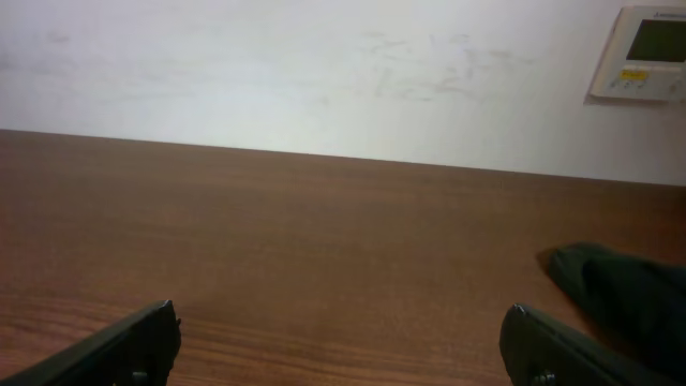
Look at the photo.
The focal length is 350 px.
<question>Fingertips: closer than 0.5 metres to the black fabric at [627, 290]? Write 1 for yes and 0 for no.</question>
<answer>1</answer>
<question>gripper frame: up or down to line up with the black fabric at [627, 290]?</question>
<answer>down</answer>
